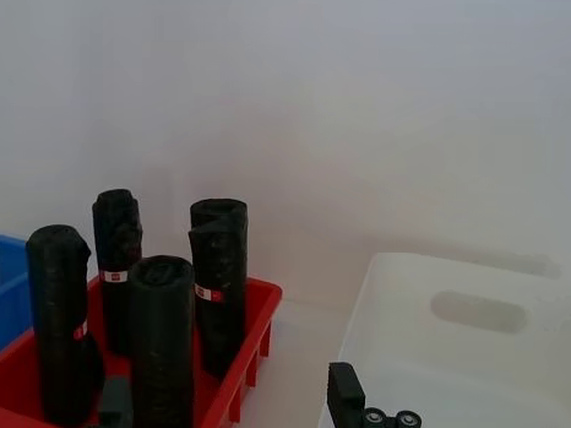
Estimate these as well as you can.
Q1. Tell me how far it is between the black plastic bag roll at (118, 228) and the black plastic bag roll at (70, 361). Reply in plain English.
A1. approx 115 mm

